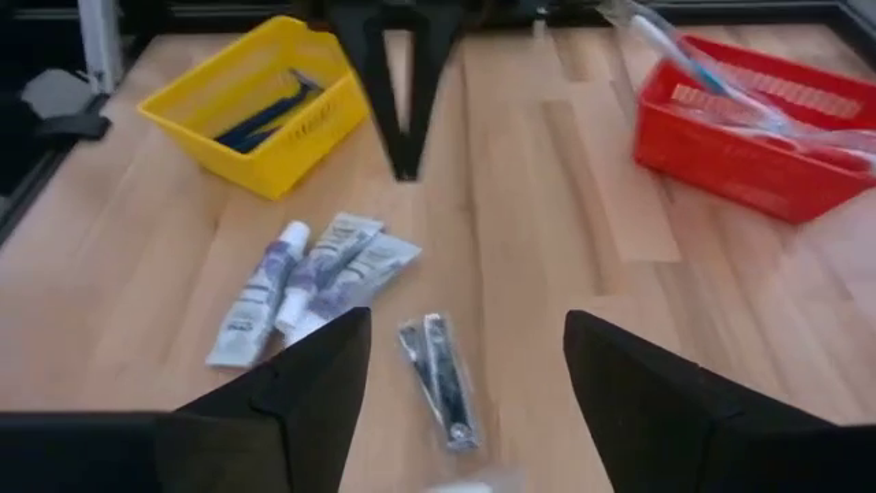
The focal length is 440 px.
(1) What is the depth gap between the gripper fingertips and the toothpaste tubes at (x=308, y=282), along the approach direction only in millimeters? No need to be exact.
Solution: ~139mm
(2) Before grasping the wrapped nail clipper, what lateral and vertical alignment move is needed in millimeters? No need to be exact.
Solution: Left: 7mm and down: 93mm
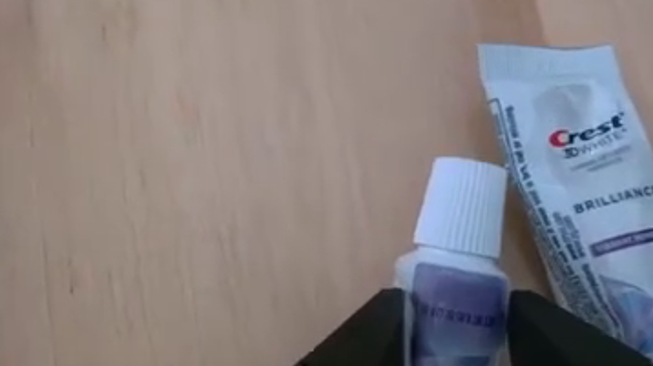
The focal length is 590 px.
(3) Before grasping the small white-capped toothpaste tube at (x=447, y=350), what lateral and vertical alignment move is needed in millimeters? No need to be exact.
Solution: Left: 3mm and down: 3mm
